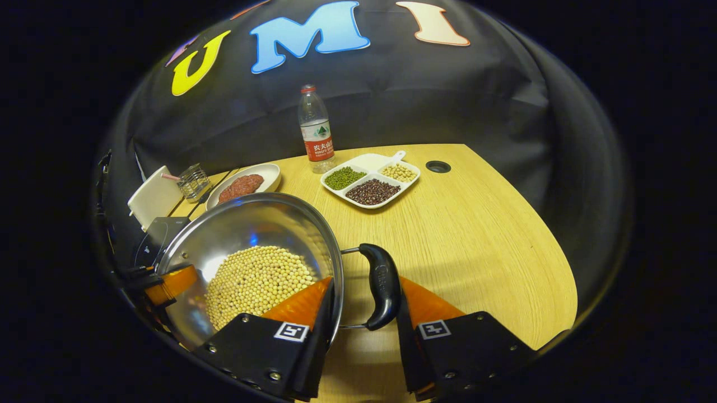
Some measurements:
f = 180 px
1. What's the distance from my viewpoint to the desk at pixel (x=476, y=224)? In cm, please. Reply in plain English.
Measured from the camera, the desk at pixel (x=476, y=224) is 21.3 centimeters away.
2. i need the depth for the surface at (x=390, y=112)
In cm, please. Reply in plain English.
The surface at (x=390, y=112) sits 38.8 centimeters from the camera.
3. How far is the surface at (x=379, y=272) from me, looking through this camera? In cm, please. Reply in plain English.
From where the picture was taken, the surface at (x=379, y=272) is about 11.9 centimeters away.
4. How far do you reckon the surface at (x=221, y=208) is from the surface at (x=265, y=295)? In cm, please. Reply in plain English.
From the surface at (x=221, y=208) to the surface at (x=265, y=295) it is 15.8 centimeters.
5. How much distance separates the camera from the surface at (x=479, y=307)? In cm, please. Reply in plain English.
The surface at (x=479, y=307) appears at a camera distance of 12.6 centimeters.
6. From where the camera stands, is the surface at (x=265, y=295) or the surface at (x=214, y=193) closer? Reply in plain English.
In this photo, of the surface at (x=265, y=295) and the surface at (x=214, y=193), the one closer to the camera is the surface at (x=265, y=295).
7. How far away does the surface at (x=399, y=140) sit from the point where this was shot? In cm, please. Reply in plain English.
In this image, the depth of the surface at (x=399, y=140) is roughly 43.9 centimeters.
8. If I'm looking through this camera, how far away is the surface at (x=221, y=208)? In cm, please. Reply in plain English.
In this image, the depth of the surface at (x=221, y=208) is roughly 21.2 centimeters.
